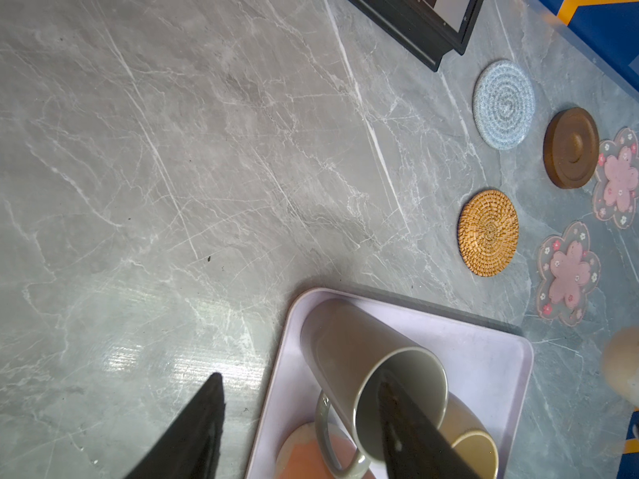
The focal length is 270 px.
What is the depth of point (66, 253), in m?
0.216
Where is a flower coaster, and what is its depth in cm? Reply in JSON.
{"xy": [568, 262], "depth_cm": 41.6}
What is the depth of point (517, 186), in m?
0.374
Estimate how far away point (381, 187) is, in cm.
30.5
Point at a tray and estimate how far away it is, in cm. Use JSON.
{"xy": [485, 356], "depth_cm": 37.1}
